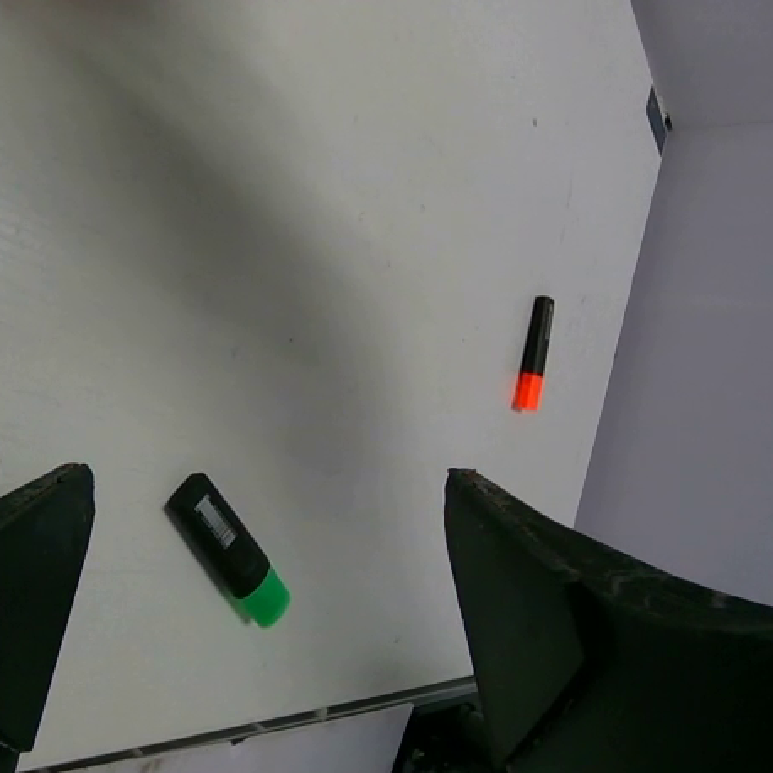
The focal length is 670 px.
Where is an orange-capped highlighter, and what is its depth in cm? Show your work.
Location: (532, 367)
Edges: (524, 410), (547, 298)
Apparent size = √((547 − 524)² + (410 − 298)²) = 114 px
True size ≈ 10.5 cm
Depth = focal length × true size / apparent size = 670 × 10.5 / 114 = 61.7 cm
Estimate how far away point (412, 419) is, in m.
0.47
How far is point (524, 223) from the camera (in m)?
0.56
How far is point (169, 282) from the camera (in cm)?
29.2
